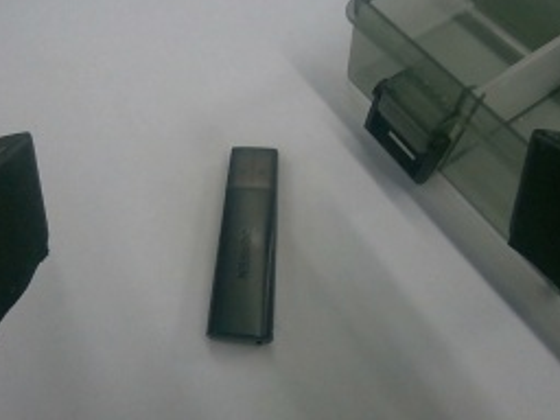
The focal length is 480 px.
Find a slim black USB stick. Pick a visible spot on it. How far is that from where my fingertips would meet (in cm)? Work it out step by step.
Where the fingertips would meet: pixel (281, 184), depth: about 11.2 cm
Slim black USB stick: pixel (243, 276), depth: about 13.7 cm
Ahead = object depth - fingertip depth = 13.7 - 11.2 = 2.5 cm
Right of the fingertips: about -0.9 cm
Down from the fingertips: about 2.8 cm
Total distance = sqrt(ahead^2 + right^2 + down^2) = sqrt(2.5^2 + (-0.9)^2 + 2.8^2) = 3.9 cm
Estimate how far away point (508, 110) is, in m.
0.151
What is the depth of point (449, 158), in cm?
14.1
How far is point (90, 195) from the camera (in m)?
0.162
